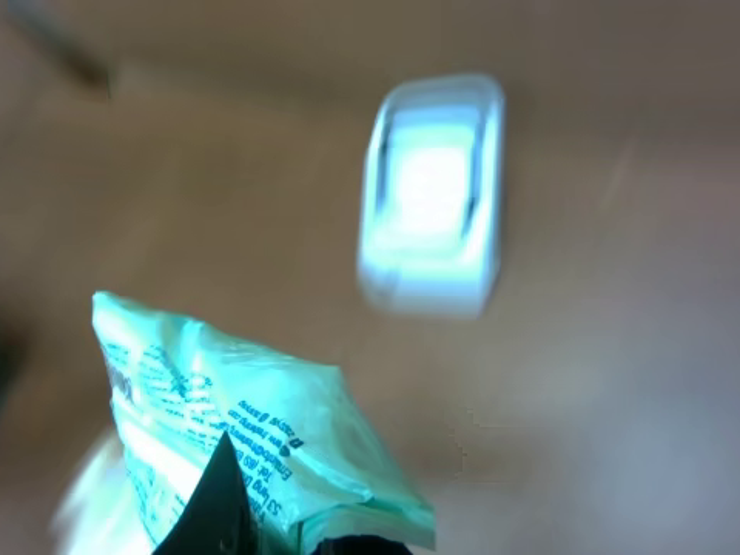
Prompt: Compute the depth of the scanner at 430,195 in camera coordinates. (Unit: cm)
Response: 34.7 cm

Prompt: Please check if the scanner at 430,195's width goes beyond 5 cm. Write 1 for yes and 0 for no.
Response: 1

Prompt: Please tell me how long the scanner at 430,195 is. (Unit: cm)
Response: 19.5 cm

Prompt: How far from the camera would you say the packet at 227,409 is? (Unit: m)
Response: 0.098 m

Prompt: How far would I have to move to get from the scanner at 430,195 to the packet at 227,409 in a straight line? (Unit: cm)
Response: 28.3 cm

